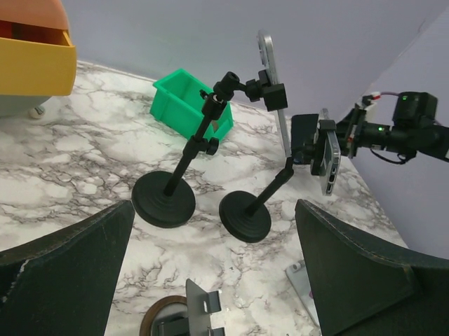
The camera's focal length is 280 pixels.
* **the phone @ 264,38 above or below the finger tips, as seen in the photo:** above
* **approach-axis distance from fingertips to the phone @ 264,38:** 19.8 cm
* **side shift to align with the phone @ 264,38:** 4.5 cm right
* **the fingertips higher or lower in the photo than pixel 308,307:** higher
